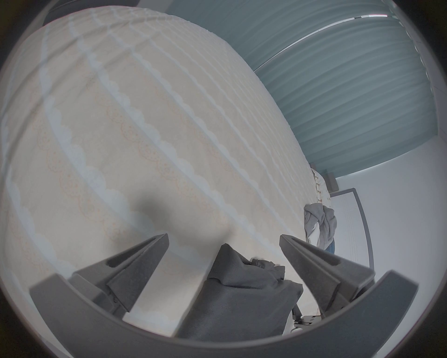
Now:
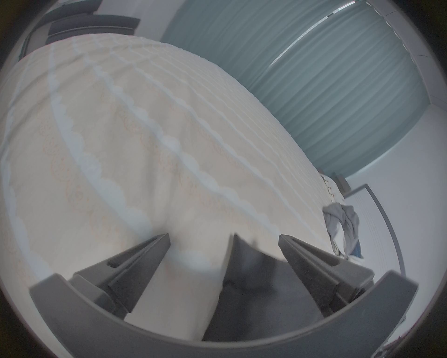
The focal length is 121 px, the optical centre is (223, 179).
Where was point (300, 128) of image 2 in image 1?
[301, 120]
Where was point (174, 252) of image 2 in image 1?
[169, 246]
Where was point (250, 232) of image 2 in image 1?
[230, 232]
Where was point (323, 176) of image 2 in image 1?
[314, 172]
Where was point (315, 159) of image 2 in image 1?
[310, 153]
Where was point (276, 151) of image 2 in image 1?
[270, 148]
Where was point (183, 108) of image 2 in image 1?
[180, 105]
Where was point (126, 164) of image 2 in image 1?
[128, 176]
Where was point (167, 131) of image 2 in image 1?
[164, 136]
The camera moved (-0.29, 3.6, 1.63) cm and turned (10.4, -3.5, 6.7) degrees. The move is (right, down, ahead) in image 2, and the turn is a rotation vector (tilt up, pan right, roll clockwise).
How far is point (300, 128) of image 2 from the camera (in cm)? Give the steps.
Same point in image 1: (301, 120)
Lens distortion: too large to triangulate
Depth by eye ≈ 118.5 cm
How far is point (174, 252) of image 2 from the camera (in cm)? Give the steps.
Same point in image 1: (169, 246)
Lens distortion: too large to triangulate
Depth by eye ≈ 7.4 cm
